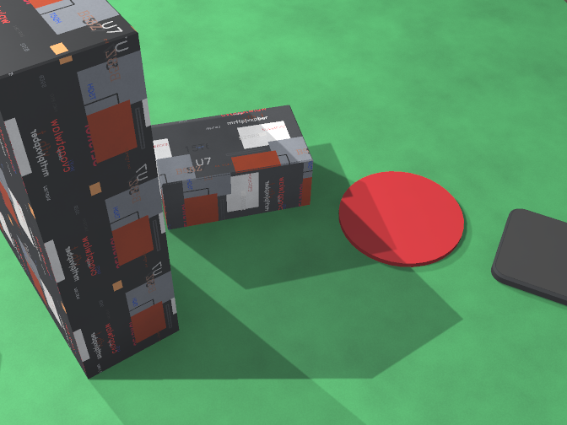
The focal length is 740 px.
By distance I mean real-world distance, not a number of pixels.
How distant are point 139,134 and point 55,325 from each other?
0.185 metres

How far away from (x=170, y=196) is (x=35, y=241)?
0.141m

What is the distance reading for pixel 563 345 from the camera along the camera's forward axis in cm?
47.4

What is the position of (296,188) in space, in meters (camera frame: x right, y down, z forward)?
(0.009, -0.017, 0.535)

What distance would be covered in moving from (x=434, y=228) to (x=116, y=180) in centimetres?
26.1

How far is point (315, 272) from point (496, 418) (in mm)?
150

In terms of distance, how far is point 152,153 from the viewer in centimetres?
36.0

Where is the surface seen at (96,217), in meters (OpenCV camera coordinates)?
(-0.092, 0.002, 0.365)

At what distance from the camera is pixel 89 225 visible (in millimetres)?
366

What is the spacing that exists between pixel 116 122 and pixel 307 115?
0.307 metres

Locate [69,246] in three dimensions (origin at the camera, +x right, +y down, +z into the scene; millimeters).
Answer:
(-105, 17, 367)

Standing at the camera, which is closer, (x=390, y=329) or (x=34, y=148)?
(x=34, y=148)

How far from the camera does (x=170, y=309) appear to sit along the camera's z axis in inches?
17.85

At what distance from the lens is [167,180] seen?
50.0 cm

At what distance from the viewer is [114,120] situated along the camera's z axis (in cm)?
33.3

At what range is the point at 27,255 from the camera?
1.450 feet

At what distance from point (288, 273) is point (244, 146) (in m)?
0.096

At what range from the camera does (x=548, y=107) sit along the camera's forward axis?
63.9 centimetres

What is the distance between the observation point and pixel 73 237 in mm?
365
